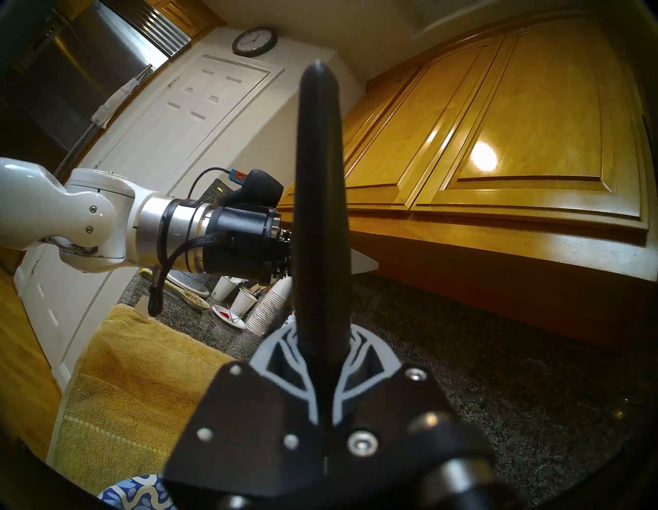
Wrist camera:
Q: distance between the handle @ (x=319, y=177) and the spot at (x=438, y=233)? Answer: The distance is about 44.0 centimeters.
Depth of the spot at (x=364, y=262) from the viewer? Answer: Maybe 23.5 centimeters.
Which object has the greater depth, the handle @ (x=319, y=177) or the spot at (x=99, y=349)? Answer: The spot at (x=99, y=349) lies farther out.
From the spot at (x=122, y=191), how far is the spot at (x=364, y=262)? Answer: Estimated: 24.3 centimeters.
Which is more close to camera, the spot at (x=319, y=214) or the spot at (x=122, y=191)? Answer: It looks like the spot at (x=319, y=214) is nearer.
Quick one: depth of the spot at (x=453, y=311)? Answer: About 63.7 centimeters from the camera.
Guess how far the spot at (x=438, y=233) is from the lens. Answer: The camera is 46.3 centimeters from the spot at (x=438, y=233).
